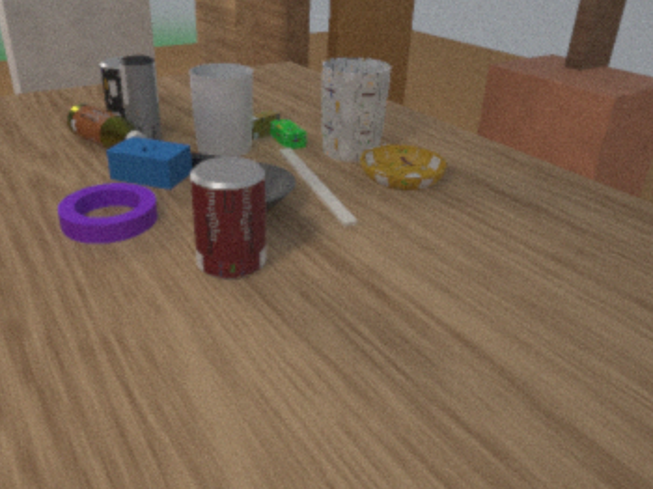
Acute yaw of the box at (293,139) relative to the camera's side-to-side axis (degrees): 62
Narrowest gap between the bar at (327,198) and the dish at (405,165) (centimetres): 6.5
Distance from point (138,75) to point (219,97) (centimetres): 13.7
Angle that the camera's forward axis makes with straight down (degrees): 59
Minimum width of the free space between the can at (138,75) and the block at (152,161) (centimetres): 7.2
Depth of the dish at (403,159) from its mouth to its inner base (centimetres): 2.4
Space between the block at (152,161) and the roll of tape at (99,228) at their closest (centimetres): 4.5
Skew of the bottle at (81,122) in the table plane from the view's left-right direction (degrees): 37
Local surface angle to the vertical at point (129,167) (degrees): 0
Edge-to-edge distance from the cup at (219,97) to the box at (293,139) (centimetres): 4.4
